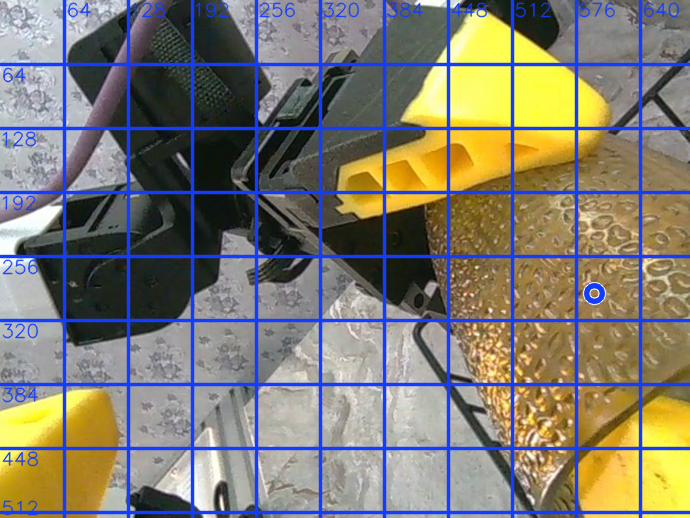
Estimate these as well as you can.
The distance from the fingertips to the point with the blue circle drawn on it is 0.048 m.
